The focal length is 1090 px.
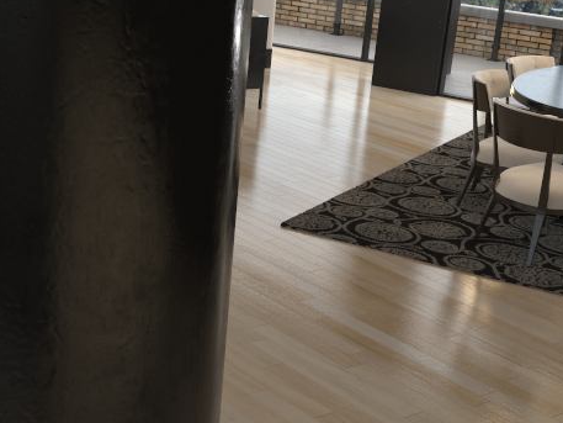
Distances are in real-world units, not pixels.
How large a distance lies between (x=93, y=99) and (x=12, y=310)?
22 cm

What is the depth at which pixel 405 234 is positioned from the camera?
6.08m

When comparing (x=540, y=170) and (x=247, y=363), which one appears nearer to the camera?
(x=247, y=363)

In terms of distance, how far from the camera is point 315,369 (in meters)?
4.32

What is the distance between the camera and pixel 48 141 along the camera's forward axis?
40.6 inches

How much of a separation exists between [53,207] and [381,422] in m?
3.04

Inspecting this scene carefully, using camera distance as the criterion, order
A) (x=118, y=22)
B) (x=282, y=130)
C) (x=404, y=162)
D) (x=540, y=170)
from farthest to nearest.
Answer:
(x=282, y=130) > (x=404, y=162) > (x=540, y=170) > (x=118, y=22)

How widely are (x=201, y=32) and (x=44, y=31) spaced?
0.55 feet

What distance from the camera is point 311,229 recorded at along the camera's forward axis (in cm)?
602

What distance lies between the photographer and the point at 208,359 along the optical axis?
4.12 feet

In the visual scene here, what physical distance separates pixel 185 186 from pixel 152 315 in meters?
0.14

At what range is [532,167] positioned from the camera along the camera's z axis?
19.9 ft

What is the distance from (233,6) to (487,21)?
9.23m

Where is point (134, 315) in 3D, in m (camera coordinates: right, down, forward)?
(-0.15, 0.11, 1.14)

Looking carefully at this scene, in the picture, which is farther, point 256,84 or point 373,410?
point 256,84

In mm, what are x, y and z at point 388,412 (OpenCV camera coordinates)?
(399, 748, 4020)

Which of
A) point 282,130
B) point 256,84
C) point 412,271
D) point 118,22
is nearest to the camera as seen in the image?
point 118,22

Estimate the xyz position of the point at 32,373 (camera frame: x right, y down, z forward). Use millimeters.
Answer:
(-254, 165, 1096)

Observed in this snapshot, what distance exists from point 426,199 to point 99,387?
580cm

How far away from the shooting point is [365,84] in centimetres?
1062

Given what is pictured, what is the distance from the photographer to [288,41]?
40.6ft

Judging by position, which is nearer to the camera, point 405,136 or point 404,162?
point 404,162

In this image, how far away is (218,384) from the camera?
131 cm
